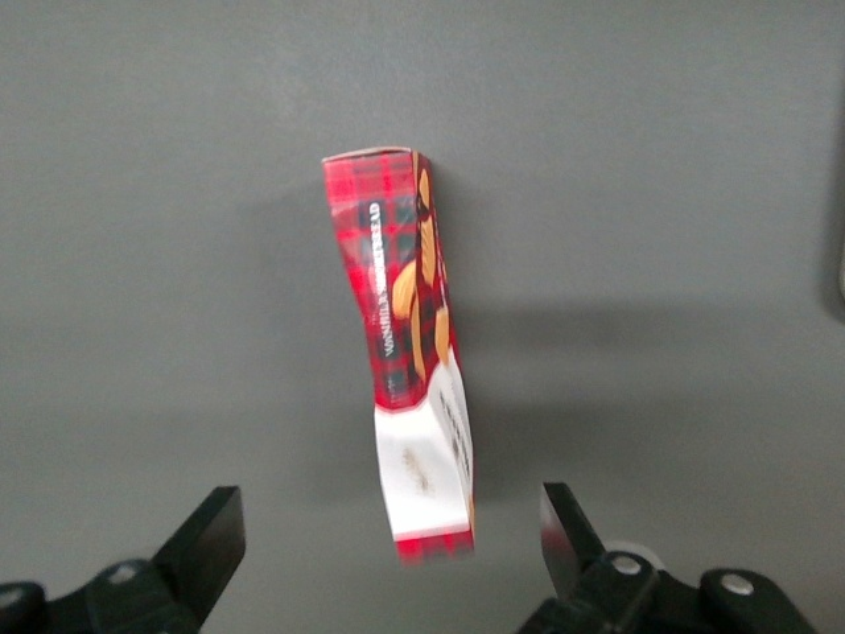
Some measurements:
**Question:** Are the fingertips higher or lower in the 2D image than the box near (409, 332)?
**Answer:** lower

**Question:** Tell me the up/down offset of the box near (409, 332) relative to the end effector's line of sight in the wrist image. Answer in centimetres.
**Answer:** up by 3.5

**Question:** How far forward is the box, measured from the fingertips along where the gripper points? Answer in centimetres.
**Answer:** 8.4

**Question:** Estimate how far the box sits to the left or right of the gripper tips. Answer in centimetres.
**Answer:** right by 0.5

